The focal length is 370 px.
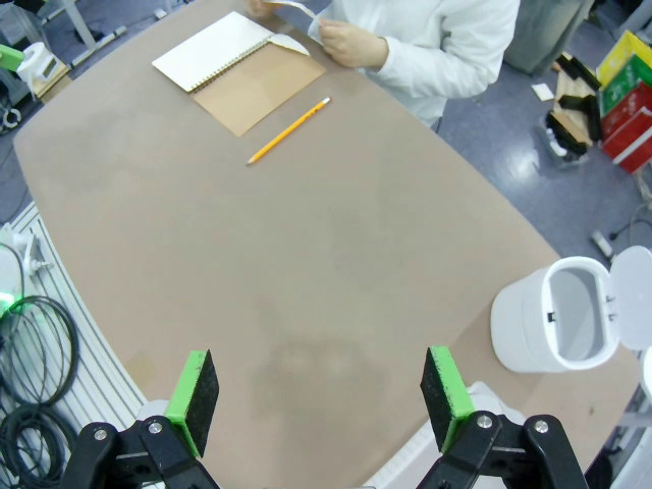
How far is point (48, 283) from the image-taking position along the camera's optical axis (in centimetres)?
62.2

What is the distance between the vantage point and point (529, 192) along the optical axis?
1585 mm

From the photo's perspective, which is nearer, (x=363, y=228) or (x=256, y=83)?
(x=363, y=228)

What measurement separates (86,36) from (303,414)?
2.349 meters

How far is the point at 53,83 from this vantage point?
1.338m

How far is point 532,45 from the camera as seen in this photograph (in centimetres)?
160.2

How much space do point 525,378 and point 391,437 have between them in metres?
0.213

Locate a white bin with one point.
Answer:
[555, 326]

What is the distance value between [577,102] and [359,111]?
6.342 feet

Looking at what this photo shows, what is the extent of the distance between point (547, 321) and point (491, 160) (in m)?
1.481

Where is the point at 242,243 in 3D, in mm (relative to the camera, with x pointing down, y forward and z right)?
(-16, 505, -115)

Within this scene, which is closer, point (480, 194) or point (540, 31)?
point (480, 194)

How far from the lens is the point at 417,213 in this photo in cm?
52.9

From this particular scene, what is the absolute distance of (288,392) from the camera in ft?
1.477

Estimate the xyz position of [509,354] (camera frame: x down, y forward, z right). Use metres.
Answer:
(0.130, 0.436, 0.242)

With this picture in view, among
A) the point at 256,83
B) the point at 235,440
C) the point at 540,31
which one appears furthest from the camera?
the point at 540,31

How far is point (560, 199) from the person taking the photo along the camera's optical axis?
1.583 metres

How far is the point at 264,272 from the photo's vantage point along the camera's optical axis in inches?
19.49
